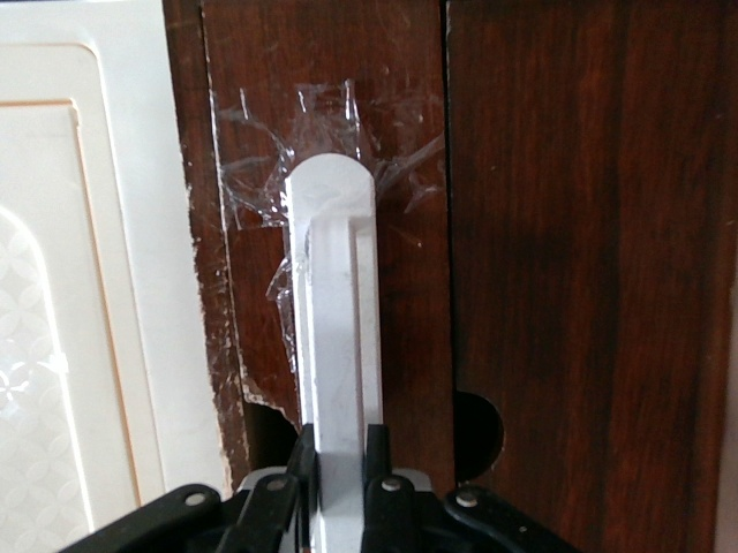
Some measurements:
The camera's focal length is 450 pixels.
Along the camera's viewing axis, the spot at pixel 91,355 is 7.2 in out.
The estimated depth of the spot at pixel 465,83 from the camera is 6.3 in.
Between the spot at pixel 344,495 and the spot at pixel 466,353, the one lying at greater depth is the spot at pixel 466,353.
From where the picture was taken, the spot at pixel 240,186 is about 6.4 in away.
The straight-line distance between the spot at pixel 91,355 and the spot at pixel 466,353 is 6.0 in.
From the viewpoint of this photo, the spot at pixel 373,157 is 6.4 in away.
